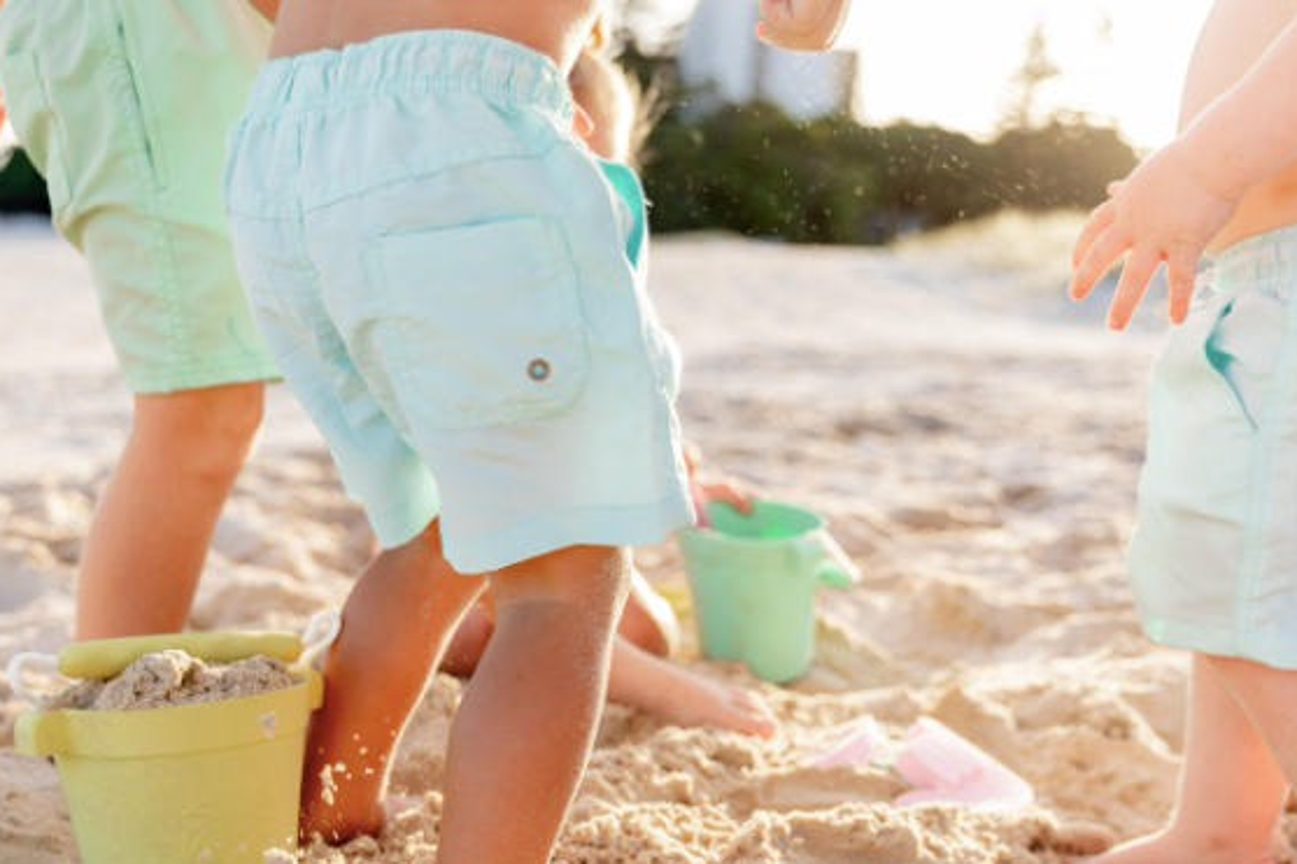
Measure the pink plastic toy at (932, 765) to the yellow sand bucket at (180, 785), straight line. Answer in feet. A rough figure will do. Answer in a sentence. The Euclidean distance from the pink plastic toy at (932, 765) to the yellow sand bucket at (180, 785) measures 2 ft.
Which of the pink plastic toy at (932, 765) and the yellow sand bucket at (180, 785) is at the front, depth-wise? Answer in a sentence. Measured from the camera, the closer of the pink plastic toy at (932, 765) and the yellow sand bucket at (180, 785) is the yellow sand bucket.
